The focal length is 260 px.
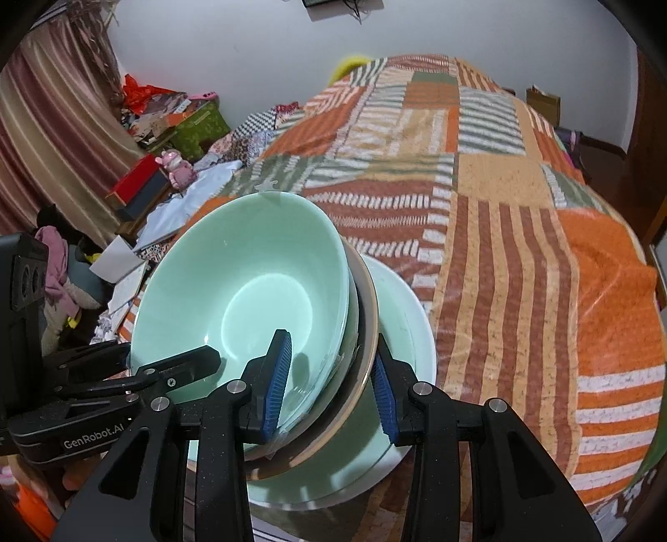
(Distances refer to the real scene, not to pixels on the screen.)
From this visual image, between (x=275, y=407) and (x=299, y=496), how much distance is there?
0.268ft

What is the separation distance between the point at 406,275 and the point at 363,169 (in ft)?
0.647

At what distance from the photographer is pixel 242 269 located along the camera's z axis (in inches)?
6.68

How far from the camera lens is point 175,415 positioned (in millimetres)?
64

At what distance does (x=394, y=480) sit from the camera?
10.4cm

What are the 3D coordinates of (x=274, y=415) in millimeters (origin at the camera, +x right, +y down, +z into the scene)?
(-17, 46, 76)

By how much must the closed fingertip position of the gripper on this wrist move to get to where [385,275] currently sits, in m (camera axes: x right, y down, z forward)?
(0.039, -0.037, 0.042)

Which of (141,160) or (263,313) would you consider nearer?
(263,313)

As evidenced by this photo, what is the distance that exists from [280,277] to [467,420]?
13.2cm

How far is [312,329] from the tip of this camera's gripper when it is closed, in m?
0.015

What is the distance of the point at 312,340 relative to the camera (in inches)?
5.33

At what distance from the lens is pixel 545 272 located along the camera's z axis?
14.8 centimetres

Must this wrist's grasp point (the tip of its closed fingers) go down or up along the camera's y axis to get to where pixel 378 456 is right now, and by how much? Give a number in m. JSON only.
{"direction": "down", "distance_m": 0.056}

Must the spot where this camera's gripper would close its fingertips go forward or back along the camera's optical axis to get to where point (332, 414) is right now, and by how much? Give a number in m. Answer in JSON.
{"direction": "back", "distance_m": 0.043}

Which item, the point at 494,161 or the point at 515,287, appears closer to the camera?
the point at 515,287

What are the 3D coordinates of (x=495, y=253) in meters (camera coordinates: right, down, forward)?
(0.138, -0.019, 0.177)

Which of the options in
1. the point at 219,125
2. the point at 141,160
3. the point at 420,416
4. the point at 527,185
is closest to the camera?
the point at 420,416

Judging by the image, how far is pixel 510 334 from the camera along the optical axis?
13.8 cm

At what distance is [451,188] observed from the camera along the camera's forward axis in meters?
0.242

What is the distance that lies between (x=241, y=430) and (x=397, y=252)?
0.582ft

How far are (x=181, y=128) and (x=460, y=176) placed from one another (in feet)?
5.145

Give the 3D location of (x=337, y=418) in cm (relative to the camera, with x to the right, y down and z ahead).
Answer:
(0.4, 5.2, 8.4)

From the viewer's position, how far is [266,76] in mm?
1246

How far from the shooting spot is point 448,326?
155 mm

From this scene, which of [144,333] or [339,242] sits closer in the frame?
[339,242]

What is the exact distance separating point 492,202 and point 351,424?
0.806 feet

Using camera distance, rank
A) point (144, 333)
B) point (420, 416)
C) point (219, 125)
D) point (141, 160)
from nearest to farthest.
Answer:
point (420, 416), point (144, 333), point (141, 160), point (219, 125)
